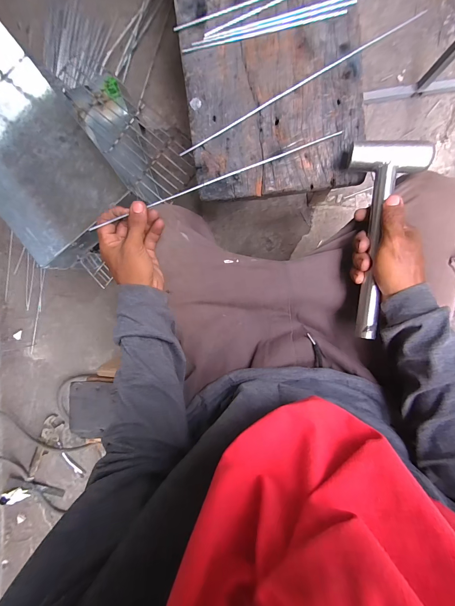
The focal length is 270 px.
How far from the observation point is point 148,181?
63.0cm

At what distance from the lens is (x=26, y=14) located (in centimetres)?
77.7

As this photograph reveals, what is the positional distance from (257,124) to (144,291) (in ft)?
0.946

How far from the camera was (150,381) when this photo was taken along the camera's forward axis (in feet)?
1.122

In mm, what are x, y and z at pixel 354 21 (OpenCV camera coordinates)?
(172, -381, 371)

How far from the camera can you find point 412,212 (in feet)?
1.207

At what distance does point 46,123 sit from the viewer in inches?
21.13

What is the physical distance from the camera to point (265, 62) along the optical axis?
38.4 centimetres

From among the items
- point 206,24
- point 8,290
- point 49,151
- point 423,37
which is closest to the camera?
point 206,24

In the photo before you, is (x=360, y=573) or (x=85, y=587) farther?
(x=85, y=587)

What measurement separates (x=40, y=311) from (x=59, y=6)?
87.2 centimetres

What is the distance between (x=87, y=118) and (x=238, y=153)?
452 millimetres

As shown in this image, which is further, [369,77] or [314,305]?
[369,77]

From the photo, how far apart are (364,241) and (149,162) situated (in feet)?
1.668

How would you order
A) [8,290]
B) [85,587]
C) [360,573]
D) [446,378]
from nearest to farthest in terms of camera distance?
1. [360,573]
2. [85,587]
3. [446,378]
4. [8,290]

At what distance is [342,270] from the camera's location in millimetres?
405

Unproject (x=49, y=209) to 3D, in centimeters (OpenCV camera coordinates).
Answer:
(-36.0, -18.8, 55.3)

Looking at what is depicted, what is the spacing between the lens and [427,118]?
74.0 centimetres

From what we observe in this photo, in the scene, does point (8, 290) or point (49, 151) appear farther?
point (8, 290)

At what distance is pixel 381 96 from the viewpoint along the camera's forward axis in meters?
0.721

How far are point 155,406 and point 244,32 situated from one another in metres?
0.516

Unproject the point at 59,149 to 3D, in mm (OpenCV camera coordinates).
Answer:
(-329, -302, 539)

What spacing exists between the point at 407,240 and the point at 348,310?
12.5 centimetres
